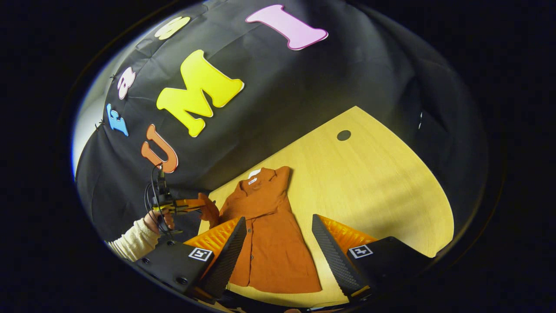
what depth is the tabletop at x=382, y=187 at approx. 265mm
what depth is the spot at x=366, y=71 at approx. 381mm
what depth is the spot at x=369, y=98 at approx. 487mm
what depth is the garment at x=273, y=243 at approx. 344mm
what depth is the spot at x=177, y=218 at approx. 857mm
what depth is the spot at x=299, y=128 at approx. 628mm
